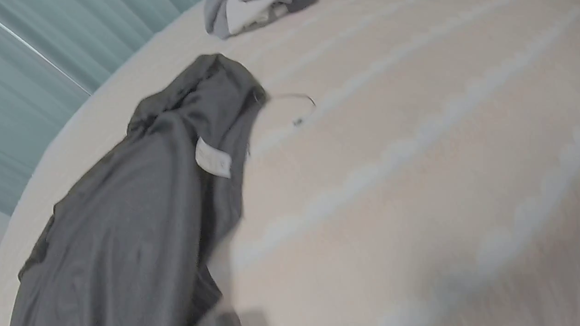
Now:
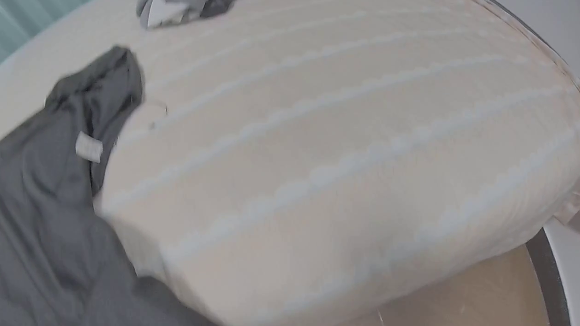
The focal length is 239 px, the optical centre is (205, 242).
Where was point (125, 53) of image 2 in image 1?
[216, 58]
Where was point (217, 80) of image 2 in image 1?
[364, 57]
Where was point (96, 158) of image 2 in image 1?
[224, 172]
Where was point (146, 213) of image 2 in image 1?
[350, 251]
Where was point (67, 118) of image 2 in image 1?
[160, 140]
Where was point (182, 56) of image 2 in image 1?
[295, 45]
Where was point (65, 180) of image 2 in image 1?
[178, 213]
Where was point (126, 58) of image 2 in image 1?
[219, 63]
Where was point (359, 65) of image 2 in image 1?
[505, 28]
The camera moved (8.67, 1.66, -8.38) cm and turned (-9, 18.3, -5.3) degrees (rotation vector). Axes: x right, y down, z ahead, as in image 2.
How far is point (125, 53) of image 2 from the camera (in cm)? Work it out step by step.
Same point in image 1: (216, 58)
Lens distortion: too large to triangulate
Depth ≈ 30.4 cm
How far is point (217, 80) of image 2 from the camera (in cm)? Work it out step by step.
Same point in image 1: (364, 57)
Lens distortion: too large to triangulate
Depth ≈ 24.4 cm
